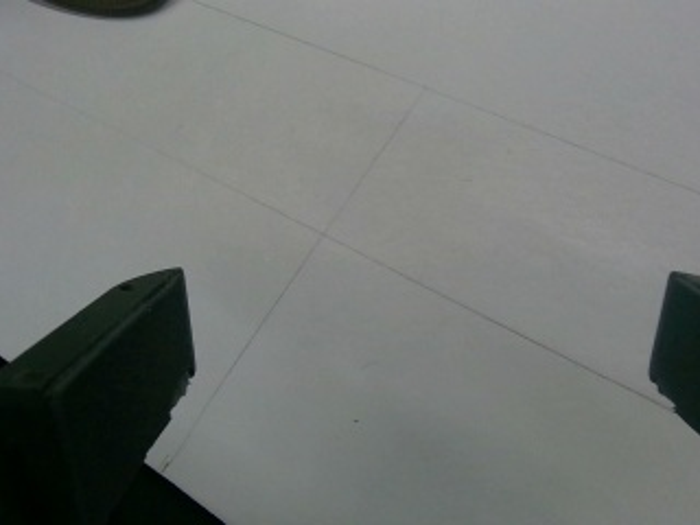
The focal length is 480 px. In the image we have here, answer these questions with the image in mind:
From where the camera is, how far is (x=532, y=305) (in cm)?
18.2

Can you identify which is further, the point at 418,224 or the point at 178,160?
the point at 178,160

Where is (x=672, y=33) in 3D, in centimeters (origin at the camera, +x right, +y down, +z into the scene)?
(16.2, -11.5, 22.8)

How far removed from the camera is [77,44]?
0.272m

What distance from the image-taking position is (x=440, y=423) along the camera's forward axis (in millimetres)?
168

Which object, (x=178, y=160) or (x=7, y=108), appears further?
(x=7, y=108)

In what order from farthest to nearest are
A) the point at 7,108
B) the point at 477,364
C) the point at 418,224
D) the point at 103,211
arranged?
1. the point at 7,108
2. the point at 103,211
3. the point at 418,224
4. the point at 477,364

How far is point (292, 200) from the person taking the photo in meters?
0.214

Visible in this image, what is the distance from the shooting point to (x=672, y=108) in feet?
0.692

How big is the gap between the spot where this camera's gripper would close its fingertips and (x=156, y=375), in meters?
0.057

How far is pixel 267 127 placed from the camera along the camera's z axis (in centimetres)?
23.3

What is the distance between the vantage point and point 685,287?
0.080 m

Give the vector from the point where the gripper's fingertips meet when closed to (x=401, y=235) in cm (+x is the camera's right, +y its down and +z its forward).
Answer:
(0.7, -1.8, 8.9)

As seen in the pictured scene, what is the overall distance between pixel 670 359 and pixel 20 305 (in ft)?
0.769

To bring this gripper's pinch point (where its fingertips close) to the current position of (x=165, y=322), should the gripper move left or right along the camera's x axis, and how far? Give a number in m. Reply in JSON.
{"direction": "left", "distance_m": 0.048}

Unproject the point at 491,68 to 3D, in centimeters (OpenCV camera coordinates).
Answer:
(7.0, -9.6, 23.2)

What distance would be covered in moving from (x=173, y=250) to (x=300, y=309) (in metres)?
0.064

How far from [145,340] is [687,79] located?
0.258 meters

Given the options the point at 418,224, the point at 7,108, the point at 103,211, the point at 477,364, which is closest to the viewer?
the point at 477,364

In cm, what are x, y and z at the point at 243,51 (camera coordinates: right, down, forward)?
(-5.6, -11.2, 25.5)

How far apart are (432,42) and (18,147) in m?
0.216

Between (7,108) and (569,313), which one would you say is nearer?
(569,313)

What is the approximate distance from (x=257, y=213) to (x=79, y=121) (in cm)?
11.4

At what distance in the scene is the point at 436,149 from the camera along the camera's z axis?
0.710 feet

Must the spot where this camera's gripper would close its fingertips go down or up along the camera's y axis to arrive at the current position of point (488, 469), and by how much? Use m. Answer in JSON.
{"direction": "down", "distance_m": 0.065}

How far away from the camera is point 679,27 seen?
23.0 cm

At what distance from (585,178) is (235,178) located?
6.17 inches
